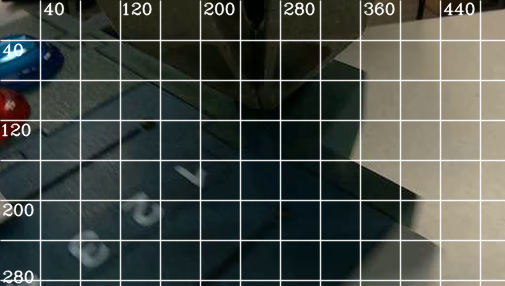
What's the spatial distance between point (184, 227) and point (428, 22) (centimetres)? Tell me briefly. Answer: A straight line from point (184, 227) to point (428, 22) would be 31.6 centimetres long.
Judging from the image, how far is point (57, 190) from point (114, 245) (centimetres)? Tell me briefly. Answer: distance from point (57, 190) to point (114, 245) is roughly 2.8 centimetres
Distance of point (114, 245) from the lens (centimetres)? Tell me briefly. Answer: Point (114, 245) is at a depth of 9.8 centimetres.
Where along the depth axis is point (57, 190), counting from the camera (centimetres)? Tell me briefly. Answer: In camera coordinates, point (57, 190) has a depth of 11.4 centimetres.
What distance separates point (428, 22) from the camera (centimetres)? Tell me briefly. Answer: Relative to the camera, point (428, 22) sits at a depth of 34.2 centimetres.
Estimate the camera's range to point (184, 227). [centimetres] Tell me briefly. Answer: From where the picture was taken, point (184, 227) is about 9.9 centimetres away.
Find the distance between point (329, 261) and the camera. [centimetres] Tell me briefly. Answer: In this image, the depth of point (329, 261) is roughly 8.6 centimetres.
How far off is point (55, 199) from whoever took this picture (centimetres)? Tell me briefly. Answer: Point (55, 199) appears at a camera distance of 11.2 centimetres.
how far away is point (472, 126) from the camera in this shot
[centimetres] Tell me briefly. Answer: Point (472, 126) is at a depth of 23.7 centimetres.
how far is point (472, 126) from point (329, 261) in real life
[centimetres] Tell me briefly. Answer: The distance separating point (329, 261) and point (472, 126) is roughly 19.2 centimetres.
